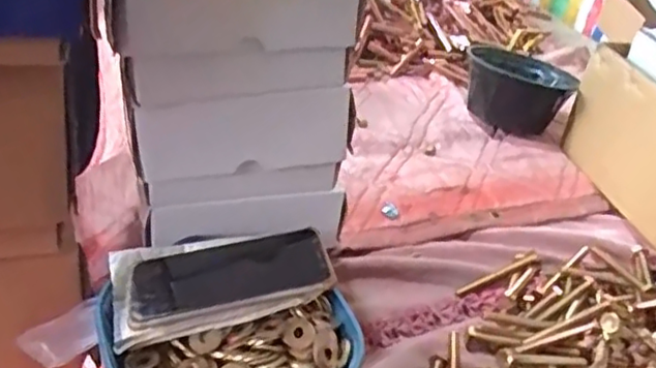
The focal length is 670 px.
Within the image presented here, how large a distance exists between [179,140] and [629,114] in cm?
55.4

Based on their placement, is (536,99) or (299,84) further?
(536,99)

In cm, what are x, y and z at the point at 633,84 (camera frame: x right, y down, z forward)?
(36.6, -11.9, 80.3)

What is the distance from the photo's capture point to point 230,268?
600 mm

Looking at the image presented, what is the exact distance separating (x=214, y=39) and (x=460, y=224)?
397 millimetres

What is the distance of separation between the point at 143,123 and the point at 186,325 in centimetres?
15.7

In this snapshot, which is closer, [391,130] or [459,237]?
[459,237]

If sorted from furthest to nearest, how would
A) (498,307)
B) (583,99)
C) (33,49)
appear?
(583,99) → (498,307) → (33,49)

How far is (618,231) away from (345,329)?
1.441 feet

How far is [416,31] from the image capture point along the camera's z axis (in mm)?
1091

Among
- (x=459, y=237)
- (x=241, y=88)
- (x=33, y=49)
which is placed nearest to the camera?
(x=33, y=49)

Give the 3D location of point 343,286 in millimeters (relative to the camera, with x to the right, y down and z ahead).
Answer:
(15, 102, 665)

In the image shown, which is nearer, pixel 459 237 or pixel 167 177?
pixel 167 177

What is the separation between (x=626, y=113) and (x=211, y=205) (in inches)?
20.78

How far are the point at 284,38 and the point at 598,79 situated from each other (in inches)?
20.08

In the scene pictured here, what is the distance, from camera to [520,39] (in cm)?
122.6

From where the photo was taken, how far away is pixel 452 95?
1.013 meters

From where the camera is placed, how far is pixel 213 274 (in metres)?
0.600

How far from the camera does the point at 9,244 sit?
0.509 meters

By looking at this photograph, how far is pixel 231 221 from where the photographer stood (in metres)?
0.574

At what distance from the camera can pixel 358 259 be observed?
693 mm

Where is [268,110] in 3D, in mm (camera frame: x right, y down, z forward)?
(-48, -60, 540)

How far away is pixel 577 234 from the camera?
77.7 centimetres
